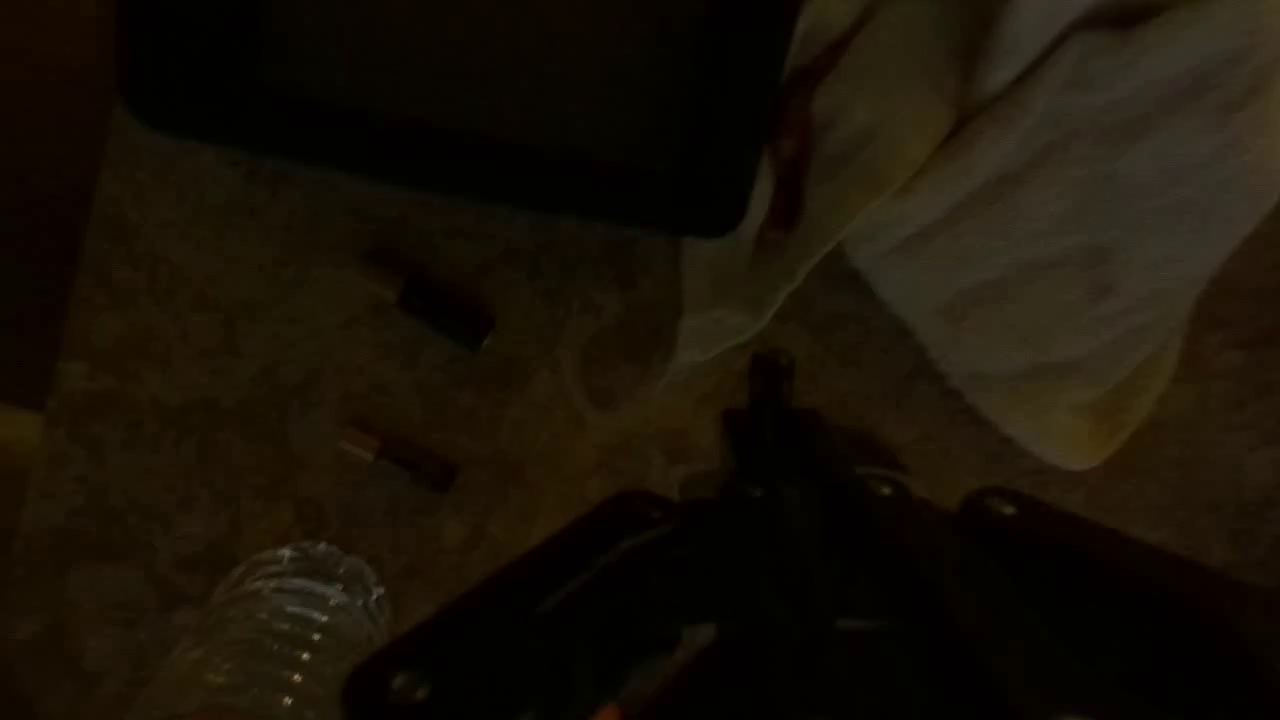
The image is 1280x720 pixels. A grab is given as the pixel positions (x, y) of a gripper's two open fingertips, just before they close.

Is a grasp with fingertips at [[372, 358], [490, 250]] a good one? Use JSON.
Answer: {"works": false, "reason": "blocked"}

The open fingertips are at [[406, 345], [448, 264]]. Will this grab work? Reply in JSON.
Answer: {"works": true}

